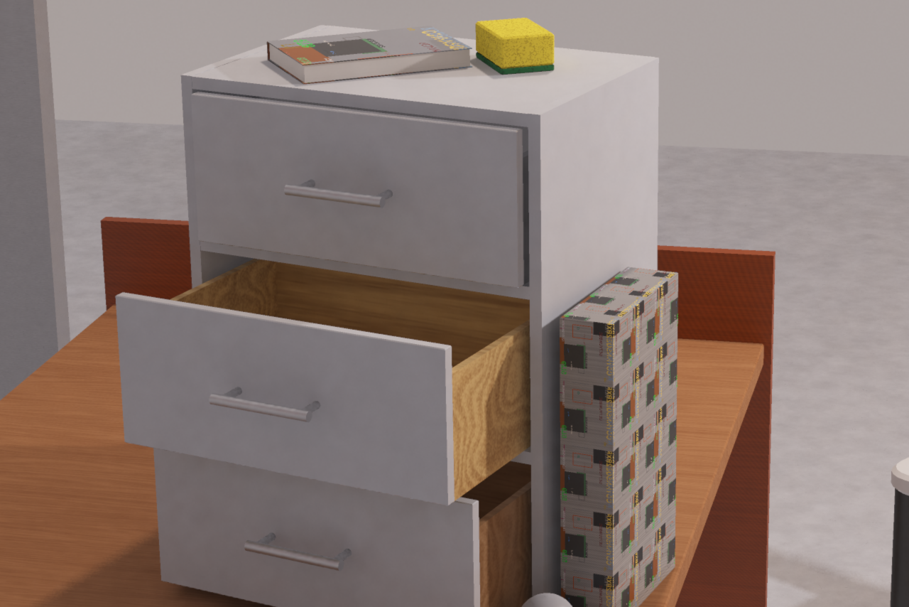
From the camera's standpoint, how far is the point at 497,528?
2380 mm

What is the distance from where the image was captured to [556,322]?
7.823 feet

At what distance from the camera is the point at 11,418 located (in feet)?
9.967

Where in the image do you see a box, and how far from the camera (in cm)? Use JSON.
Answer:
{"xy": [618, 440], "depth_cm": 238.0}

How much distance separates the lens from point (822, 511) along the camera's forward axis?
4.480 meters

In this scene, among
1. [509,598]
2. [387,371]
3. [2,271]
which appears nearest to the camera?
[387,371]

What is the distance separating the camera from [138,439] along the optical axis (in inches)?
95.90

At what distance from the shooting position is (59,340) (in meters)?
3.645

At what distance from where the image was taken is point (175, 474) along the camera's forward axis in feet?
8.162

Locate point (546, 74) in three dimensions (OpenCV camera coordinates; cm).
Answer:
(9.2, -22.8, 245.5)

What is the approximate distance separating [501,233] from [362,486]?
27.2 cm

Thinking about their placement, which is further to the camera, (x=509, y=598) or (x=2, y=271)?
(x=2, y=271)

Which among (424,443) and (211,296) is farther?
(211,296)

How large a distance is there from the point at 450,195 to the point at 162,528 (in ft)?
1.555

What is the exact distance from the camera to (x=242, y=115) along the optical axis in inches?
96.15

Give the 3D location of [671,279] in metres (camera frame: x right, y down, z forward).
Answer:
(0.217, -0.024, 2.464)

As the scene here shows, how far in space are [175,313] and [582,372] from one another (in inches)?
15.53

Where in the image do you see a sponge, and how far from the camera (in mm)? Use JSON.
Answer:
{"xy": [515, 46], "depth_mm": 2449}

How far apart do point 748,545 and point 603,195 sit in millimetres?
1037
